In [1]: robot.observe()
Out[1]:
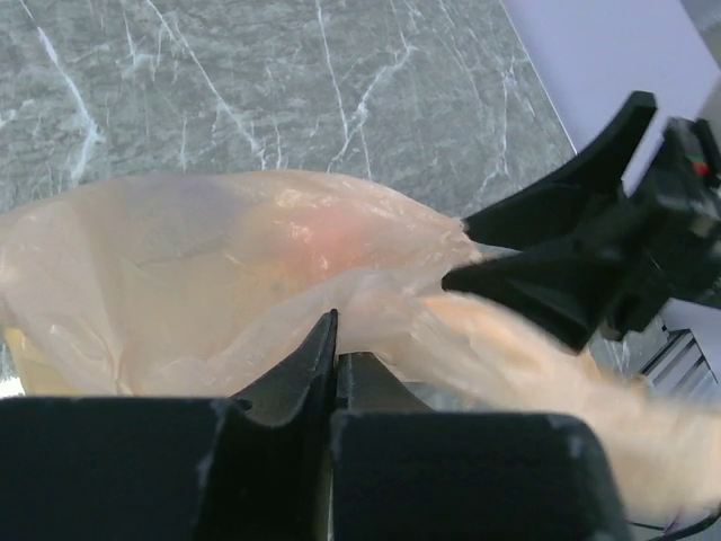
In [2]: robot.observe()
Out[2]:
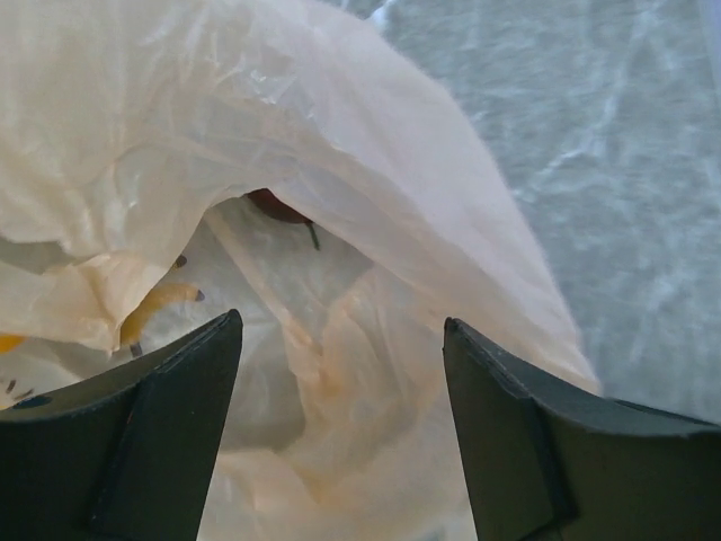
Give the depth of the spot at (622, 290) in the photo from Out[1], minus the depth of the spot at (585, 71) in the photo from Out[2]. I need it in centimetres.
-19.4

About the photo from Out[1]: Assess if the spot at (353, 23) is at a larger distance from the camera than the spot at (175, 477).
yes

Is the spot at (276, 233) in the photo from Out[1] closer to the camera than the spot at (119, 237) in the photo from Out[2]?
no

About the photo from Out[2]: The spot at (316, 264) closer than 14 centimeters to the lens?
no

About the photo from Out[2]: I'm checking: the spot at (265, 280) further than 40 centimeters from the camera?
no

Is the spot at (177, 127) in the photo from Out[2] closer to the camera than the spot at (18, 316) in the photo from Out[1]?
yes

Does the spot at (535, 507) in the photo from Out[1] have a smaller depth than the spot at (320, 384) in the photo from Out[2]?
yes

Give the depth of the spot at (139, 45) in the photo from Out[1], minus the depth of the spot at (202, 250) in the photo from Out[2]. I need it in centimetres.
11.2

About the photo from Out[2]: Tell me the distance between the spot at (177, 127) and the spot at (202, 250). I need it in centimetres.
7.2

